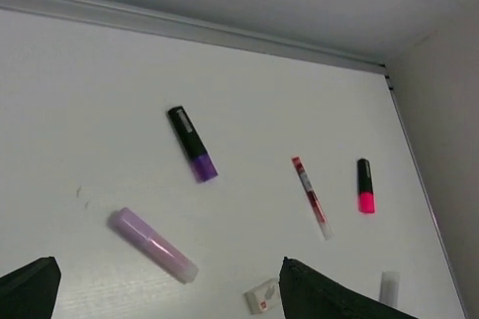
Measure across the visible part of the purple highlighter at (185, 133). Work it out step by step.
Real span ≈ 10.5 cm
Endpoints: (173, 108), (209, 179)
Apparent span = sqrt((209 - 173)^2 + (179 - 108)^2) = 80 px
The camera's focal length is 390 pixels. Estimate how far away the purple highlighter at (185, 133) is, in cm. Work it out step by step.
Distance = focal length * real span / apparent span = 390 * 10.5 / 80 = 51.2 cm
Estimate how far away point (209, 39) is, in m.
0.60
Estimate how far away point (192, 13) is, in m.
0.61
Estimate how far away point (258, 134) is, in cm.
59.6
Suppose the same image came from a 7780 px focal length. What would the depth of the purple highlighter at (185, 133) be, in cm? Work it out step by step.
Distance = focal length * real span / apparent span = 7780 * 10.5 / 80 = 1021.1 cm
